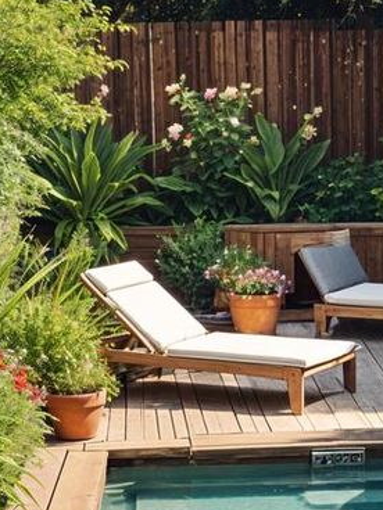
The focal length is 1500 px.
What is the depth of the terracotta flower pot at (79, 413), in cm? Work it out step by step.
Edges: (45, 405), (106, 405)
Real span ≈ 34.2 cm
Span in pixels = 106 − 45 = 61 px
Depth = focal length × real span / span in pixels = 1500 × 34.2 / 61 = 841.0 cm
